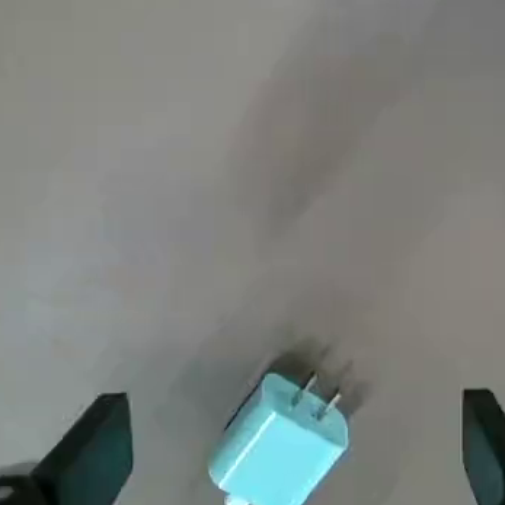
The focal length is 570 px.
Would the small connector make it through a 20 millimetres-wide passage? Yes or no?
=> No
